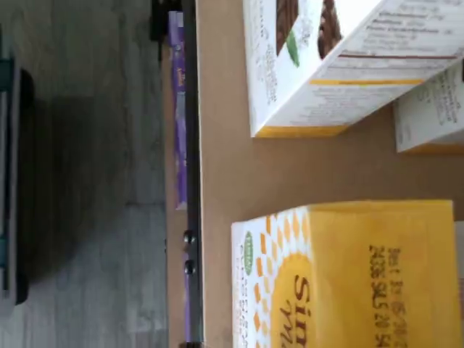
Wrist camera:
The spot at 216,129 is 0.0 inches above the shelf.
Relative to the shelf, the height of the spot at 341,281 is 5.4 inches.
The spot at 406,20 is 5.7 inches above the shelf.
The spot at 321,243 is 5.3 inches above the shelf.
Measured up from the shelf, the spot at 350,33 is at 5.3 inches.
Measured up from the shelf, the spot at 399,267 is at 5.5 inches.
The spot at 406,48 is 5.0 inches above the shelf.
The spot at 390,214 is 5.4 inches above the shelf.
